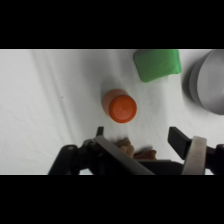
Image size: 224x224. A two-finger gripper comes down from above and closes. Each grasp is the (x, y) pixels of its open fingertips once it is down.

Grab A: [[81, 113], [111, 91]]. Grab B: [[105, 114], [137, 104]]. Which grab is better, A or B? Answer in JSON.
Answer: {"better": "B", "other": "slips"}

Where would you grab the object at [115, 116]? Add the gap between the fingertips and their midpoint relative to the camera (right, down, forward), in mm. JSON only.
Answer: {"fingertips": [[106, 118], [131, 92]], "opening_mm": 83, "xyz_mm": [15, -18, 275]}

